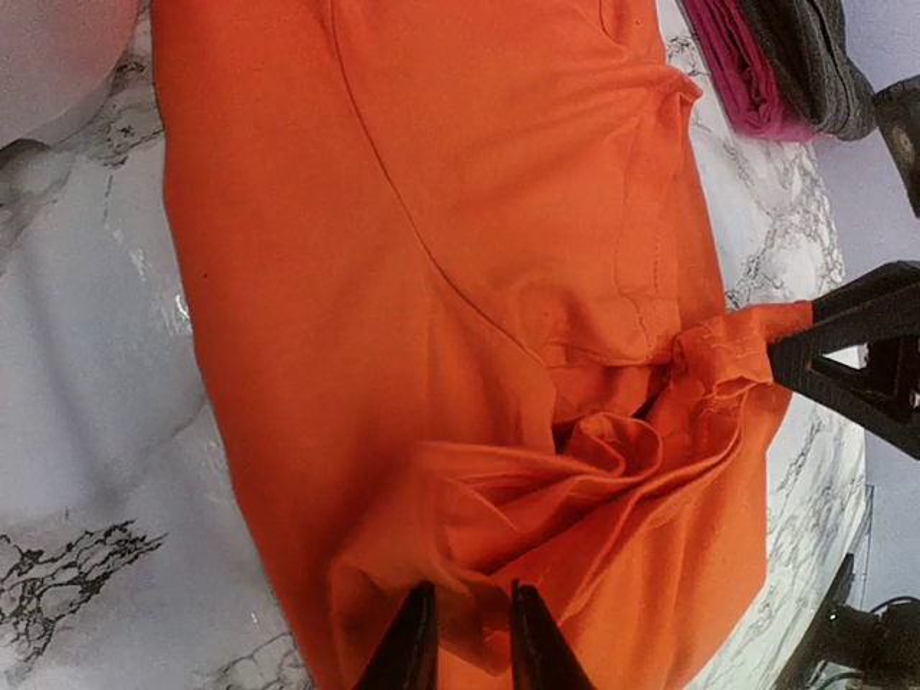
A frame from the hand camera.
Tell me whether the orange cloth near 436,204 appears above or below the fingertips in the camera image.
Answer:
above
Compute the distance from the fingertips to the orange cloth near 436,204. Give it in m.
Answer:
0.106 m
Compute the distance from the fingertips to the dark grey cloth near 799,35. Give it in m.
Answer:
0.320 m
